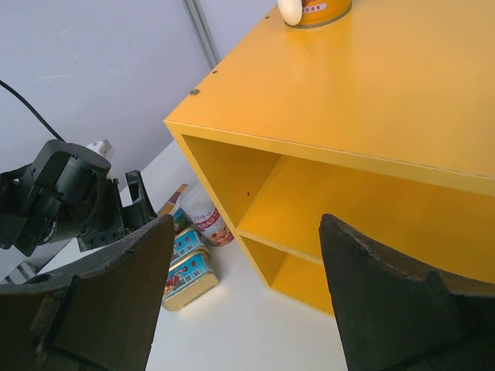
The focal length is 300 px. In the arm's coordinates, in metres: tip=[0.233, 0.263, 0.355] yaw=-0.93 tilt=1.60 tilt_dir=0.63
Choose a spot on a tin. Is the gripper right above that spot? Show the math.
Tin: pixel (191, 277)
Going straight down, the gripper lands at: (320, 360)
Gap right in the picture ~ -0.181 m
Gap up in the picture ~ 0.120 m
Picture right, in the arm's axes = (cos(yaw), sin(yaw)) = (cos(-0.93), sin(-0.93)) = (0.598, -0.802)
Picture up, in the arm's axes = (-sin(yaw), cos(yaw)) = (0.802, 0.598)
Move = gap right * picture right + gap up * picture up = -0.181 * (0.598, -0.802) + 0.120 * (0.802, 0.598) = (-0.012, 0.217) m
Target = tip + move = (0.233, 0.263) + (-0.012, 0.217) = (0.221, 0.480) m
Length of the move = sqrt((-0.012)**2 + 0.217**2) = 0.217 m
Lined up (within 0.02 m)? 0.217 >= 0.02, so no
